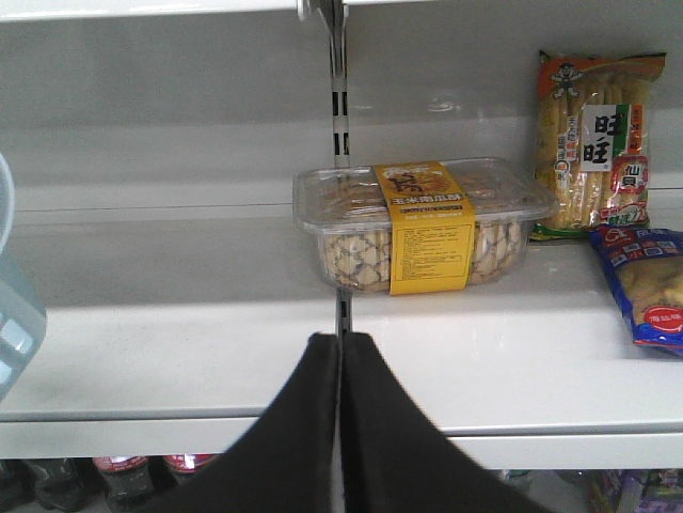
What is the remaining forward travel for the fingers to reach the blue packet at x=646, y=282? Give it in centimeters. 30.8 cm ahead.
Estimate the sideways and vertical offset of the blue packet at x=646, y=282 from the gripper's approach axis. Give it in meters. It's 0.260 m right and 0.127 m down.
